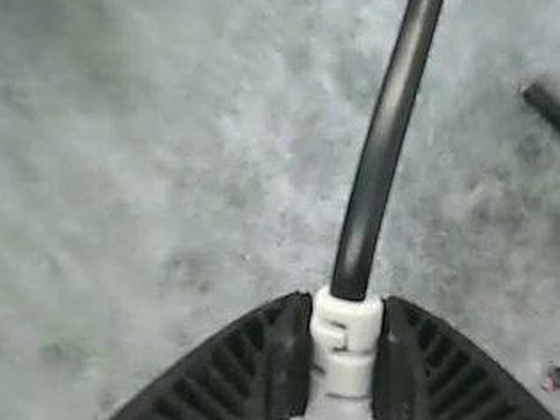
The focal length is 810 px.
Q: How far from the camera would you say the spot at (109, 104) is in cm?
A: Approximately 17.0 centimeters
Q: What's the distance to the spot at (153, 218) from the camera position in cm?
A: Approximately 17.2 centimeters
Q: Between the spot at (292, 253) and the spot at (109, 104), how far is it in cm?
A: Approximately 4.9 centimeters
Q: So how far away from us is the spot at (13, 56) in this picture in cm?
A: Approximately 17.1 centimeters
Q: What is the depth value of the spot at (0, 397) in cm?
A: Approximately 18.0 centimeters
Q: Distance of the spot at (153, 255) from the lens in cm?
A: Approximately 17.3 centimeters
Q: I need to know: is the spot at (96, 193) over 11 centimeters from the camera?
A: Yes
